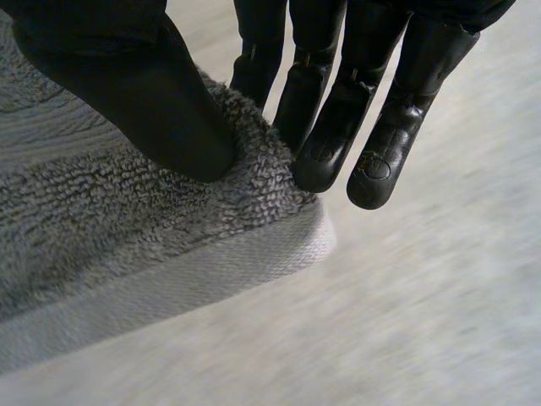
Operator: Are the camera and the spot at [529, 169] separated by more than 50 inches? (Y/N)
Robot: N.
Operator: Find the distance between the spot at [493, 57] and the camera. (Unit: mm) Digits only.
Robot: 712
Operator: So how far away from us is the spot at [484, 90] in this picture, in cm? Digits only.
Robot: 70.3
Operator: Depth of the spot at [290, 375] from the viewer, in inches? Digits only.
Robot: 22.3
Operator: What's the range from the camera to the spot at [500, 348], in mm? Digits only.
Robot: 667
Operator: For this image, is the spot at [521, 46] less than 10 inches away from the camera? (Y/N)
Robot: N.
